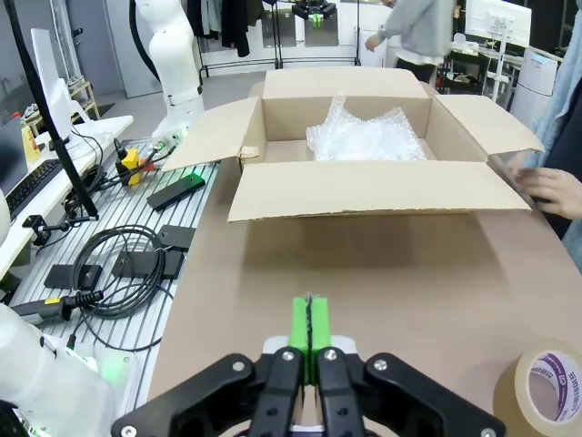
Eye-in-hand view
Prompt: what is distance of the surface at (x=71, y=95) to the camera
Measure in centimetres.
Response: 247.0 cm from the camera.

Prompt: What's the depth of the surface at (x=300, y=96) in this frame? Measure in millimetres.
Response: 604 mm, roughly.

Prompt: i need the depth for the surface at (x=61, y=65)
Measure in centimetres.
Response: The camera is 254.9 cm from the surface at (x=61, y=65).

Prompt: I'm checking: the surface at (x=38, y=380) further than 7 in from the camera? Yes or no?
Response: yes

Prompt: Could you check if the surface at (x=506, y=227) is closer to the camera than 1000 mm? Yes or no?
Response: yes

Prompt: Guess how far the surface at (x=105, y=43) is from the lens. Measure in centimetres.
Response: Its depth is about 367.4 cm.

